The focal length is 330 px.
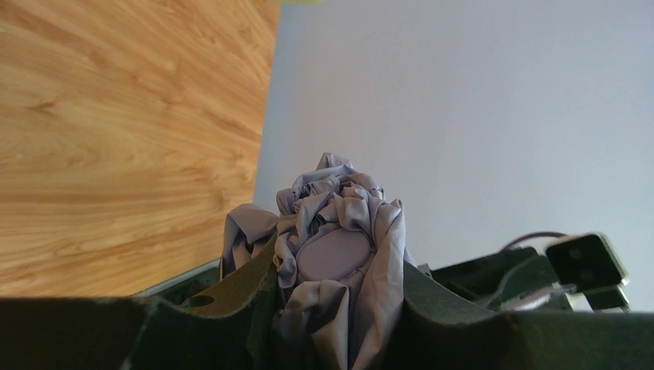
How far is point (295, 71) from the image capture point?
82.3cm

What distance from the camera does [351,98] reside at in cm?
80.7

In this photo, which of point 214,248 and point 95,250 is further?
point 214,248

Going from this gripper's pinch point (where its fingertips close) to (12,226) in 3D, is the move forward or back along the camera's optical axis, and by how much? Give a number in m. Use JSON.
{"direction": "forward", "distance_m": 0.117}

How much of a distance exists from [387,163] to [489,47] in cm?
35.4

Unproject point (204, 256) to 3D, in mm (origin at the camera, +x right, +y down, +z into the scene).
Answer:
(-228, 121, 592)

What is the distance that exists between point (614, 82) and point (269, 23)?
769mm

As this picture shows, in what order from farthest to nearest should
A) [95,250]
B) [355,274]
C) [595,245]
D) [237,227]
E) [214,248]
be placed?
1. [214,248]
2. [95,250]
3. [595,245]
4. [237,227]
5. [355,274]

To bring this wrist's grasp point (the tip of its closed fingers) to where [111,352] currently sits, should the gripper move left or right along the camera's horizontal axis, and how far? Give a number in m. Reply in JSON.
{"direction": "left", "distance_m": 0.019}

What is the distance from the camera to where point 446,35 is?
30.56 inches

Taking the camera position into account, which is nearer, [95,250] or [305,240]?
[305,240]

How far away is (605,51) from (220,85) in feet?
2.681

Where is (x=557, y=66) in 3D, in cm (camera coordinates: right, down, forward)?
(50.3, -27.3, 73.9)

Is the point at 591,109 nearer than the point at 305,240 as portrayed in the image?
No

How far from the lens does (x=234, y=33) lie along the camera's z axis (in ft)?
1.924

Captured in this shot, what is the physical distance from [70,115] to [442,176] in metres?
0.686

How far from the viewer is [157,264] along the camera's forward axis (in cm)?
46.2

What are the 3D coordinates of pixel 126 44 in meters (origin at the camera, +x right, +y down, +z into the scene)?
(-0.221, -0.154, 0.352)

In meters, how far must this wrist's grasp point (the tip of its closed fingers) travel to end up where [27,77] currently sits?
0.286

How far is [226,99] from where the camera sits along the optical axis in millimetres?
595

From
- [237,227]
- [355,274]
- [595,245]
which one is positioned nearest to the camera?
[355,274]

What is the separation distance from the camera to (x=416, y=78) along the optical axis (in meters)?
0.786

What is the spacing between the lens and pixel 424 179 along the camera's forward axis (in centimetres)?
78.2

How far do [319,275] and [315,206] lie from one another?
0.096ft

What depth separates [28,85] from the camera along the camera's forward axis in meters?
0.264

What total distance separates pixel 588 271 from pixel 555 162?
1.906ft

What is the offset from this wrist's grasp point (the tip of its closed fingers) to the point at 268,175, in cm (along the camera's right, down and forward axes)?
(-15.8, -4.9, 68.0)
